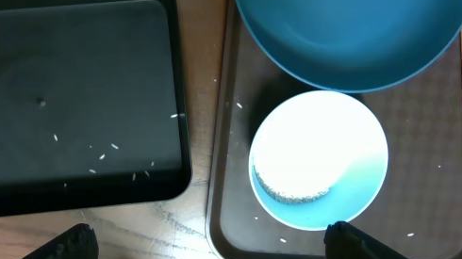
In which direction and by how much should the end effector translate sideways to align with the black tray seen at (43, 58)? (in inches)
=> Left by 5.9 inches.
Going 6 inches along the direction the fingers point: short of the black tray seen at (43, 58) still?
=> Yes.
